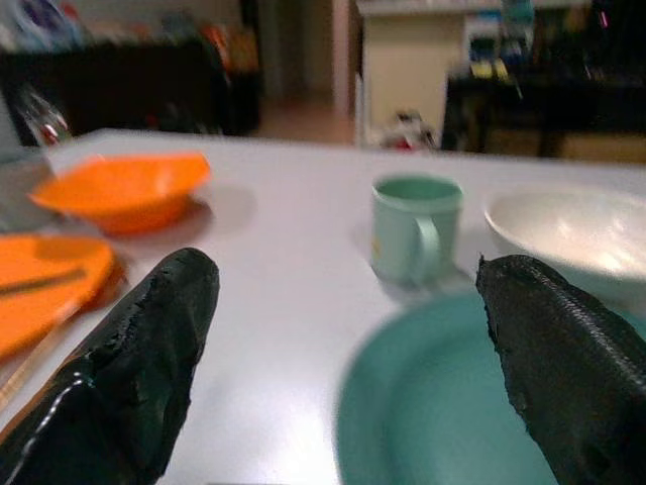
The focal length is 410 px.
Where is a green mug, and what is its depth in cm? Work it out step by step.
Location: (416, 207)
Edges: (373, 228), (456, 231)
Apparent span = √((456 − 373)² + (231 − 228)²) = 83 px
True span ≈ 6.9 cm
Depth = focal length × true span / apparent span = 410 × 6.9 / 83 = 34.1 cm
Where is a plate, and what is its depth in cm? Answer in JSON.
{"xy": [427, 416], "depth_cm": 23.4}
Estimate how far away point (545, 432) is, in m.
0.075
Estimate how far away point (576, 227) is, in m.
0.371
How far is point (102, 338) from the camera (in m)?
0.063
